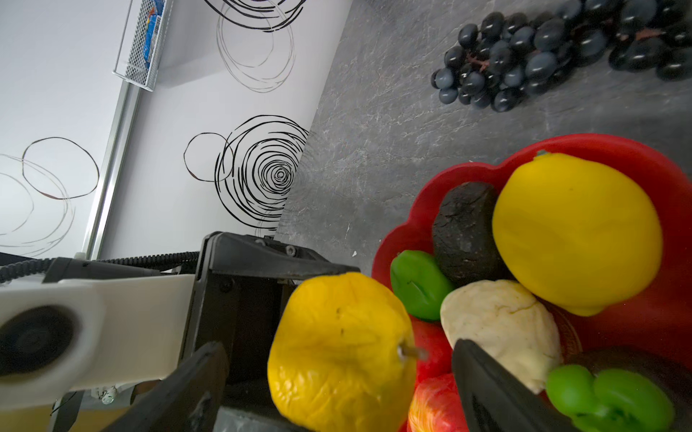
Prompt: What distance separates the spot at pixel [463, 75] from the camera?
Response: 9.3 inches

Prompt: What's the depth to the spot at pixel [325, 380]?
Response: 3.0 inches

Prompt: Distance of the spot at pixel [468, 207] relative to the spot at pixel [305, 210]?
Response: 16.8 inches

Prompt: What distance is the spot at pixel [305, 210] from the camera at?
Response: 22.3 inches

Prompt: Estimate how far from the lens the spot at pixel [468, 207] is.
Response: 6.9 inches

